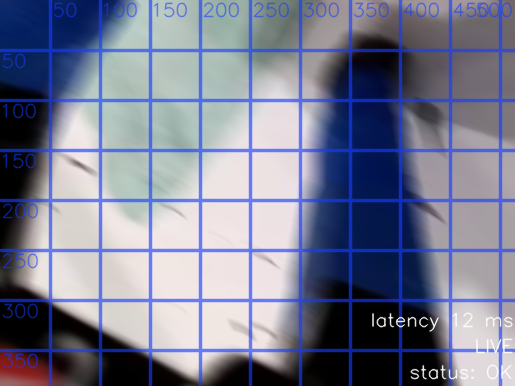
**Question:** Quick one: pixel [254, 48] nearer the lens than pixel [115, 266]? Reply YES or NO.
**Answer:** YES.

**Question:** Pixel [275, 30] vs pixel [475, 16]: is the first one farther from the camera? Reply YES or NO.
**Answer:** YES.

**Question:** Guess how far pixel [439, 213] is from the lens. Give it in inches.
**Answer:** 7.7 in.

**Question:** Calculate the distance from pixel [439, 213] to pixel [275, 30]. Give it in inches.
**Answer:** 2.5 in.

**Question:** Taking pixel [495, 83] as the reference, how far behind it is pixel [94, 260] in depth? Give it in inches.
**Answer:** 6.8 in.

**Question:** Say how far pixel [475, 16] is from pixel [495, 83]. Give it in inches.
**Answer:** 0.6 in.

